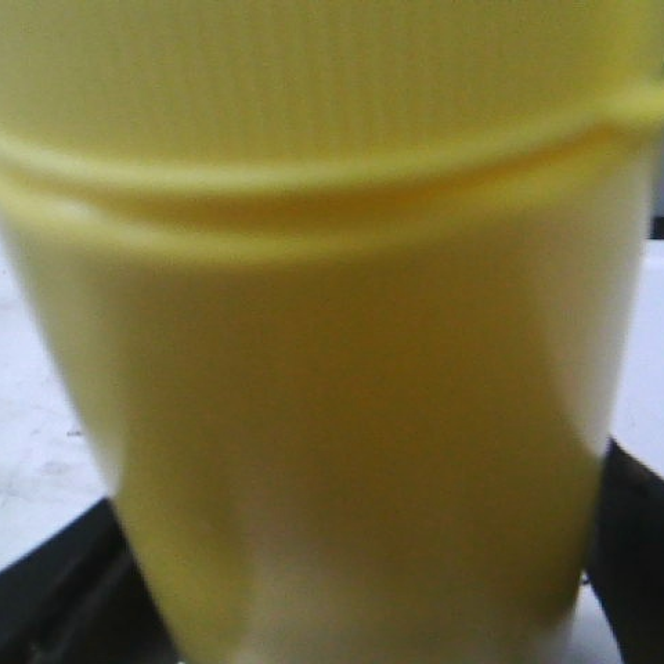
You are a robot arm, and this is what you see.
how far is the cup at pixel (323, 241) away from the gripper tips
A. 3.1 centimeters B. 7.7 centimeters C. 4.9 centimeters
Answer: C. 4.9 centimeters
